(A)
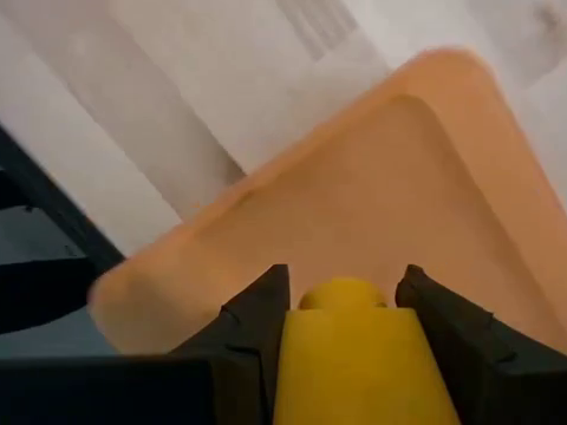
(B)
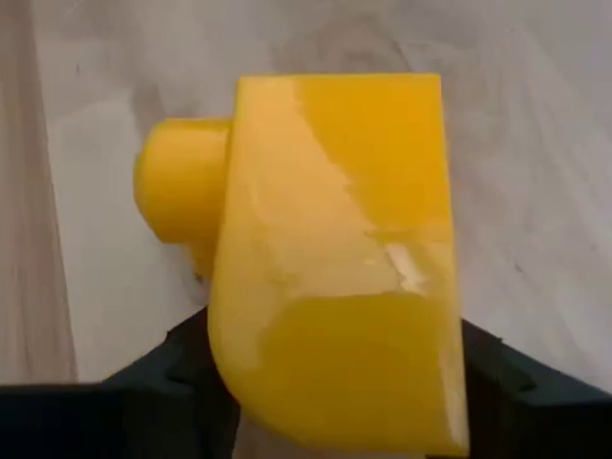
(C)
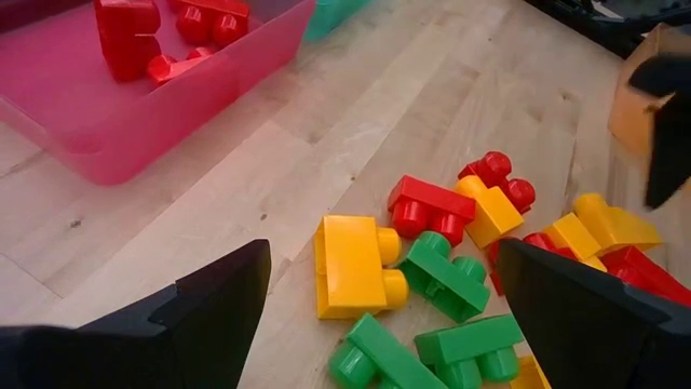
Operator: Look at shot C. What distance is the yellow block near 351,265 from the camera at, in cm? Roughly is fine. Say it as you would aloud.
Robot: twenty-three centimetres
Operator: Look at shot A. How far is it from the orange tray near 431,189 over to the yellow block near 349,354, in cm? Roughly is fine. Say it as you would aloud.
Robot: sixteen centimetres
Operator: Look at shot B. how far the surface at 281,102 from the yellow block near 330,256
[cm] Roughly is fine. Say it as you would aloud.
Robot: three centimetres
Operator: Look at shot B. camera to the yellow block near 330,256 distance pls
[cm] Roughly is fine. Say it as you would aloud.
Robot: seven centimetres
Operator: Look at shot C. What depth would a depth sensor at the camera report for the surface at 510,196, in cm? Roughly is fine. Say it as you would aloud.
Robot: thirty-one centimetres
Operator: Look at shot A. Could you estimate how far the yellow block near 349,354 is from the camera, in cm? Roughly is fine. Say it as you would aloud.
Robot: seven centimetres
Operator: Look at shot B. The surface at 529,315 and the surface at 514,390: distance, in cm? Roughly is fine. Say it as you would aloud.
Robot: seven centimetres
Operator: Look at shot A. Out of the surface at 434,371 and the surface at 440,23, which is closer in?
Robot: the surface at 434,371
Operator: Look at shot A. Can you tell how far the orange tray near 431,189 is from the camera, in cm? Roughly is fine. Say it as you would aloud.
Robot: twenty-one centimetres
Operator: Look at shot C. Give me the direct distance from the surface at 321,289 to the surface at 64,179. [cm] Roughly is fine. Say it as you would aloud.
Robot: nineteen centimetres
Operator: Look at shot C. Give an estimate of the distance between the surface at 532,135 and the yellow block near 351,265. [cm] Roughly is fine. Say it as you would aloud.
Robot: thirty centimetres
